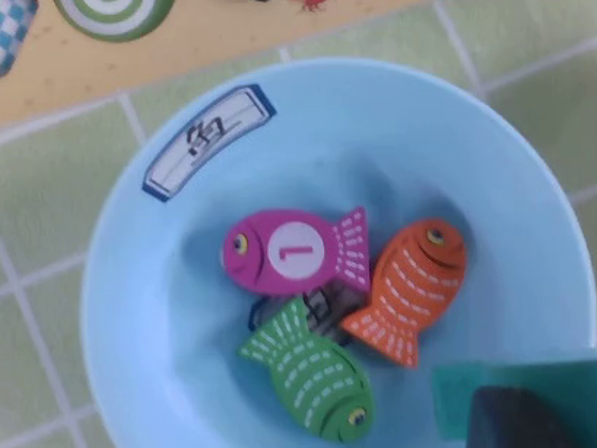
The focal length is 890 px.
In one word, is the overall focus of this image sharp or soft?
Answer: Soft
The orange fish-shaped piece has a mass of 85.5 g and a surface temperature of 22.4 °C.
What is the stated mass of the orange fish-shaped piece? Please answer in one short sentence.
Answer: The orange fish-shaped piece has a stated mass of 85.5 g.
how far away is pixel (142, 315) from the camera in this shot
Measure in inches.
Answer: 9.4 inches.
Camera distance of the light-blue bowl at (165, 346)? Measure in inches.
Answer: 9.6 inches.
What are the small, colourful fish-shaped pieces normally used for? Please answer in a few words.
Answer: Children's play or learning games
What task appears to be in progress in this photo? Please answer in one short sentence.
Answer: A gripper appears to be picking up or placing small toy fish in a container.
